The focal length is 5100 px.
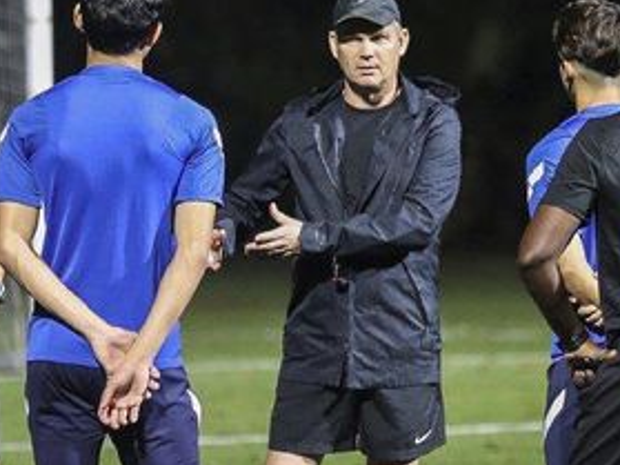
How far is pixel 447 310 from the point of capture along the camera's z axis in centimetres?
4755

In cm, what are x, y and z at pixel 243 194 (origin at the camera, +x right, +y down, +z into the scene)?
(-22, -13, 1716)

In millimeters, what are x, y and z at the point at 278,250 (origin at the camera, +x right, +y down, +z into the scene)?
(-99, 57, 16299)

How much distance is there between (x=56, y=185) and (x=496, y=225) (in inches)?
1917

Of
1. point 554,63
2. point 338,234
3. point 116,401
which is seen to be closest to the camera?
point 116,401

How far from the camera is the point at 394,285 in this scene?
1711 centimetres

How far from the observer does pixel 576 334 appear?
542 inches

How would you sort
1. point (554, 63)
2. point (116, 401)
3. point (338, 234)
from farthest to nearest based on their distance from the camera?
point (554, 63), point (338, 234), point (116, 401)

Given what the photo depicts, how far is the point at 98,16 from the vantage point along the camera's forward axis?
13.5 metres

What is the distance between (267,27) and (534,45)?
6420mm

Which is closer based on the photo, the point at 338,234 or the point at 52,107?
the point at 52,107

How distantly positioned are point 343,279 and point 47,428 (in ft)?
11.6

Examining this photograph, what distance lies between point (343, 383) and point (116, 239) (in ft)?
11.6

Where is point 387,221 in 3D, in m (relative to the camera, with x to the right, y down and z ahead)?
(0.26, -0.04, 16.87)

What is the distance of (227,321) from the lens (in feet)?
152

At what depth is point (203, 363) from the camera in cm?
3957

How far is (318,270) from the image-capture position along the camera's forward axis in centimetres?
1717

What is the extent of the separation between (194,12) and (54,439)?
61.9 m

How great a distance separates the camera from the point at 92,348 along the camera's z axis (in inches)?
528

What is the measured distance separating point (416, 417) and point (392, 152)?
0.90 metres

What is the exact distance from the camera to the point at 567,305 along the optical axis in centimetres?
1364

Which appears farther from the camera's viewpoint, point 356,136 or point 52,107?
point 356,136

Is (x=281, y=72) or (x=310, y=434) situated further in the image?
(x=281, y=72)
